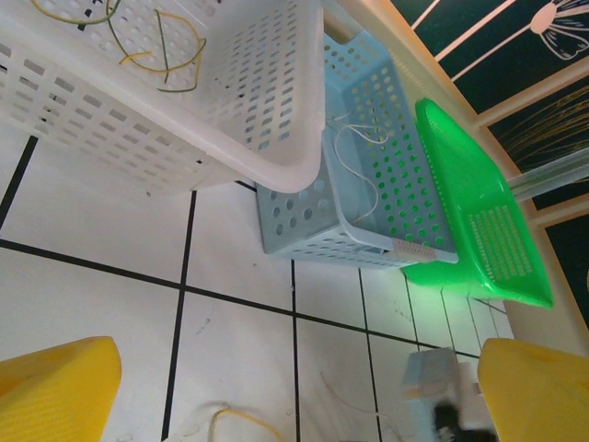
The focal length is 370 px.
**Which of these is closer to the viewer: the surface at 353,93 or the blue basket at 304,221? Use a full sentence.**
Of the surface at 353,93 and the blue basket at 304,221, the camera is closer to the blue basket at 304,221.

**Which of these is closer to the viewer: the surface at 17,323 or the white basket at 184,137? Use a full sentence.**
Of the surface at 17,323 and the white basket at 184,137, the camera is closer to the white basket at 184,137.

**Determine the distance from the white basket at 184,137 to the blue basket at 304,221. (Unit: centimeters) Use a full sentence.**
Between the white basket at 184,137 and the blue basket at 304,221, the distance is 13.8 centimeters.

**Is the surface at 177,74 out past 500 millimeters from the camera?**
no

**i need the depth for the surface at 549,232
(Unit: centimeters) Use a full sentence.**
The surface at 549,232 has a depth from the camera of 76.6 centimeters.

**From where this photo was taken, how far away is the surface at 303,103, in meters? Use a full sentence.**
Looking through the camera, the surface at 303,103 is about 0.219 meters away.

